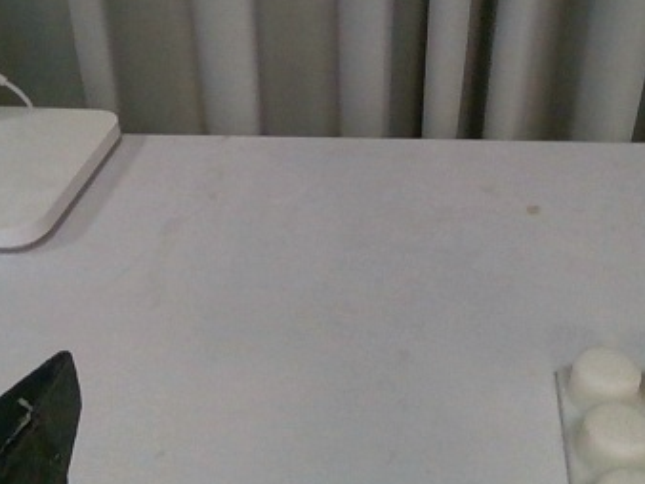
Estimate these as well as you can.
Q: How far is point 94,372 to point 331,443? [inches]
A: That's roughly 4.6 inches.
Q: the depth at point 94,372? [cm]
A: It's 35.5 centimeters away.
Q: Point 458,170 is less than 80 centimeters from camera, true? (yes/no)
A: yes
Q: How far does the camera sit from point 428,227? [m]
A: Close to 0.461 meters.
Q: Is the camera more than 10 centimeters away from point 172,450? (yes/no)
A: yes
